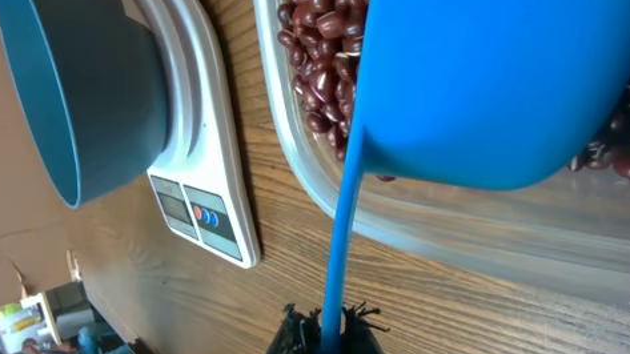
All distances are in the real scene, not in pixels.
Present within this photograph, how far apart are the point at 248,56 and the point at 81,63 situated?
0.307ft

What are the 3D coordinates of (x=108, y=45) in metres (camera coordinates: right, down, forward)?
(-0.114, -0.073, 0.245)

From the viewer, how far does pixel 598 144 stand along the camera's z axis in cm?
11.3

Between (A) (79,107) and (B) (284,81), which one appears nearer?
(B) (284,81)

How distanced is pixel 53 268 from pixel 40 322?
10.003ft

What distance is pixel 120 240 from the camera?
0.652 meters

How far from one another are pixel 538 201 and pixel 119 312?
81.1 centimetres

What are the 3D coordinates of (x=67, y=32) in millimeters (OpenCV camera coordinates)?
(-127, -75, 229)

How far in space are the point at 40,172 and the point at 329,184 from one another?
3.386 ft

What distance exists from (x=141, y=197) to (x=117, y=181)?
0.245m

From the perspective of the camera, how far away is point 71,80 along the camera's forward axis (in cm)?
22.9

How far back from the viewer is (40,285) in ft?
3.341

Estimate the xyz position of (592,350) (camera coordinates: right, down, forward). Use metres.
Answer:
(0.104, 0.065, 0.155)

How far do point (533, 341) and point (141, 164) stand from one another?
0.252m

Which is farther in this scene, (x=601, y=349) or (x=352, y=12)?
(x=601, y=349)

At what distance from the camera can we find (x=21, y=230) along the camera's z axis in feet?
3.176

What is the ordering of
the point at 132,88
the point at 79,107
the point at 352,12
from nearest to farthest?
the point at 352,12
the point at 79,107
the point at 132,88

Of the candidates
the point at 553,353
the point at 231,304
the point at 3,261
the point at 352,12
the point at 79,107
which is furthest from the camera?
the point at 3,261

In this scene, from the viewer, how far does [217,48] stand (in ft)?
0.941

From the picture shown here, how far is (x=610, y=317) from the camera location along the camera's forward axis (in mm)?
147

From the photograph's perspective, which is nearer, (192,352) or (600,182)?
(600,182)

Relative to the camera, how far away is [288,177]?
278mm

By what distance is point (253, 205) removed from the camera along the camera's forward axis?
32.0cm
